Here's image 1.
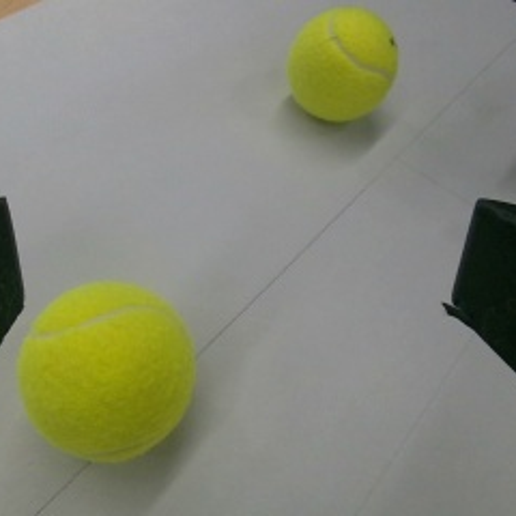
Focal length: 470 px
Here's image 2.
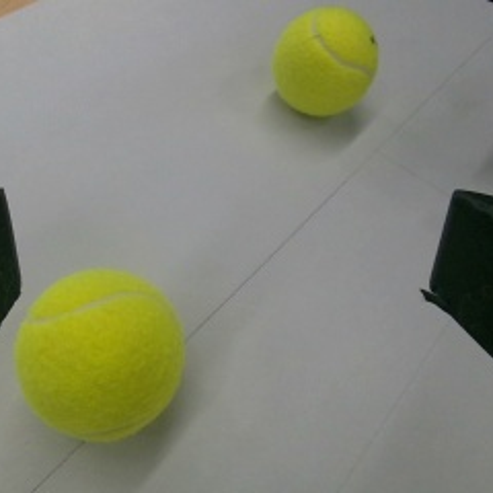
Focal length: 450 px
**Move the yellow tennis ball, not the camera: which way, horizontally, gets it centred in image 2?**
right

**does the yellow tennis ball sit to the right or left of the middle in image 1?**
left

